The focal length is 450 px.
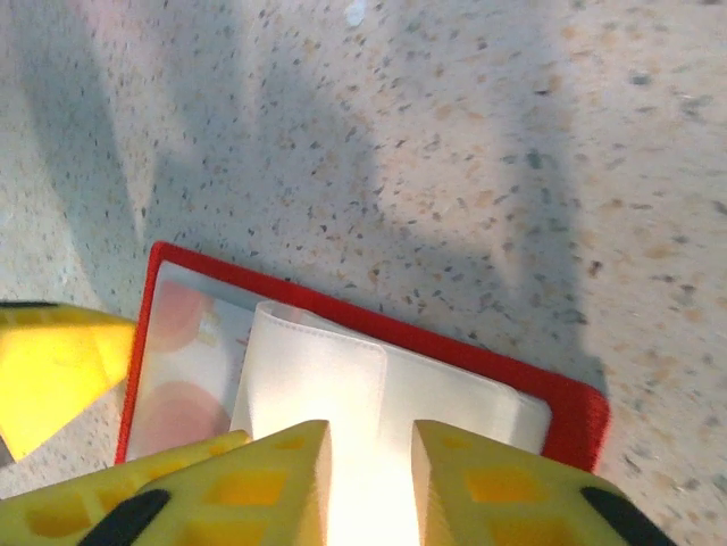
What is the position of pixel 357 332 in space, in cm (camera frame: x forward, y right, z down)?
(12.7, -0.2, 1.6)

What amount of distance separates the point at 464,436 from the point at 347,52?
0.373 feet

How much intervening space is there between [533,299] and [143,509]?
0.089m

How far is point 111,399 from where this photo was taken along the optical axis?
196 mm

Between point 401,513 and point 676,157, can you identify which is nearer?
point 676,157

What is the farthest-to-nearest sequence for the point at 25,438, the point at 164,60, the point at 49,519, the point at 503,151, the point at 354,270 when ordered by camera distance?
the point at 164,60 > the point at 25,438 > the point at 354,270 > the point at 503,151 > the point at 49,519

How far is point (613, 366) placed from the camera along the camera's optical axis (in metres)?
0.098

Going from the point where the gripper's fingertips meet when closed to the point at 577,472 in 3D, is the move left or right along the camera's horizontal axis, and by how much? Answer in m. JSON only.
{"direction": "right", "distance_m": 0.031}

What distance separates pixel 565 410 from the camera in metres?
0.101

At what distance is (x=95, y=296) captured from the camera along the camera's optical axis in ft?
0.669

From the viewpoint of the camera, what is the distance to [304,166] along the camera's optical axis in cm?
14.3

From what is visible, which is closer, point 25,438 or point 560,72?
point 560,72

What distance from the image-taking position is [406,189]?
12.4 cm

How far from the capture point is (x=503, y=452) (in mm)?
74

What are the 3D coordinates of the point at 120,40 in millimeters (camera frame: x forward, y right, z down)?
(197, -109, -106)

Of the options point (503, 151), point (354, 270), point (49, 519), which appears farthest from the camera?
point (354, 270)

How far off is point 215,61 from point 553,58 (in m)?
0.121

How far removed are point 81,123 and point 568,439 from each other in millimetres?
242

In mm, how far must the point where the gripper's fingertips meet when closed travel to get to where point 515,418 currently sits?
36

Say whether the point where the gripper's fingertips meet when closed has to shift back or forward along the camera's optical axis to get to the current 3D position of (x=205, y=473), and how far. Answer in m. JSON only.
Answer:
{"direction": "back", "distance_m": 0.024}

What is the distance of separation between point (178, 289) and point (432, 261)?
0.091 metres

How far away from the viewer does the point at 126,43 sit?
195 mm

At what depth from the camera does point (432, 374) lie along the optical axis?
11.3 cm

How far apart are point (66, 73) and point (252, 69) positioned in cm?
13.2

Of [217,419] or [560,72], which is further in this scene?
[217,419]

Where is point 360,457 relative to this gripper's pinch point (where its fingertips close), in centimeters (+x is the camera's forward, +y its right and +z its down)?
(2.9, -0.3, 1.5)

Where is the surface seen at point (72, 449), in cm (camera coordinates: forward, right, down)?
(21.2, -14.1, 8.3)
